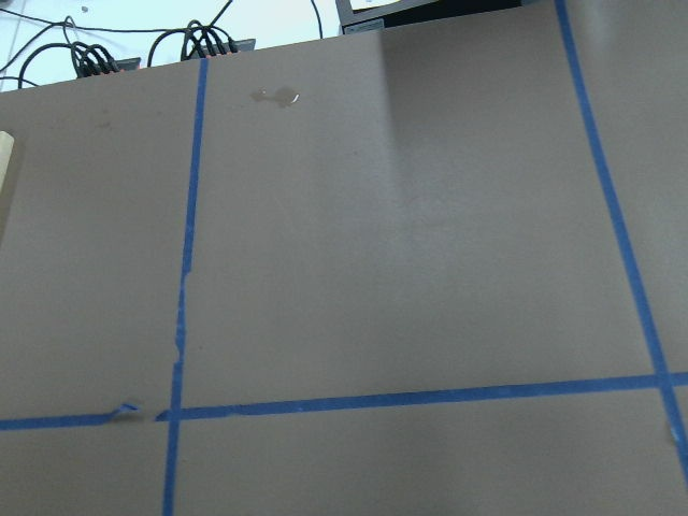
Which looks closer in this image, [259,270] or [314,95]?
[259,270]

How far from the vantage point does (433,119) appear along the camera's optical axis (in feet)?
1.65

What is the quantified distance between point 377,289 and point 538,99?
0.825 feet

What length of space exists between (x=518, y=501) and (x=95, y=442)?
14.02 inches

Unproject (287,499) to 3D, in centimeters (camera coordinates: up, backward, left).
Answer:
(-19.3, -39.5, 4.6)

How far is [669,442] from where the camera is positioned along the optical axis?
368mm

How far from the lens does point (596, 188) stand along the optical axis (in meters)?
0.45

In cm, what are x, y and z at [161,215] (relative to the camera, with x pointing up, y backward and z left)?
(4.2, -51.4, 19.0)

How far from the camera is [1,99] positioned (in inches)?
24.04

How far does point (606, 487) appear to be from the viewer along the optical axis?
1.192 ft

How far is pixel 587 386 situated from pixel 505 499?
0.11 m

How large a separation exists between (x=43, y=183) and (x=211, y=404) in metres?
0.33

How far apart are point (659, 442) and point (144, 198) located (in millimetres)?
513

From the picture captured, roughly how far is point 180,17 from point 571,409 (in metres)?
0.74

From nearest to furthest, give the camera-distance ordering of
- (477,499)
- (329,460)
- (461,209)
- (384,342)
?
(477,499)
(329,460)
(384,342)
(461,209)

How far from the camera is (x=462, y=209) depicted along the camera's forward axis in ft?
1.52

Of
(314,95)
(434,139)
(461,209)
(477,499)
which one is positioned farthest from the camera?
(314,95)

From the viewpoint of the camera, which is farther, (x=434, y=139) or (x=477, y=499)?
(x=434, y=139)

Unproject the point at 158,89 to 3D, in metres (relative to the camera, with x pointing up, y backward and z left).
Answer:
(0.194, -0.578, 0.217)

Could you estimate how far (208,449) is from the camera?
41.9 centimetres

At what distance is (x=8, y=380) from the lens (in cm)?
47.2

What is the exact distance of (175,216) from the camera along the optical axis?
511 millimetres

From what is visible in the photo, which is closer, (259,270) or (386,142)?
(259,270)
